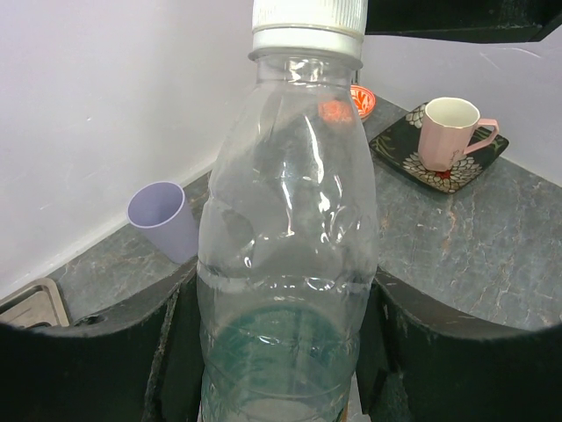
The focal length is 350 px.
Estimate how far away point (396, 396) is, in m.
0.083
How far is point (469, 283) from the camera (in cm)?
50.3
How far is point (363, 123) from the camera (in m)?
0.747
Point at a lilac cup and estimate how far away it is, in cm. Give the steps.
Pixel: (159, 210)
Endpoints: (150, 240), (186, 202)
Apparent size = √((186 - 150)² + (240 - 202)²) = 52 px
Physical size ≈ 7.8 cm
Depth = focal length × physical size / apparent size = 350 × 7.8 / 52 = 52.5 cm
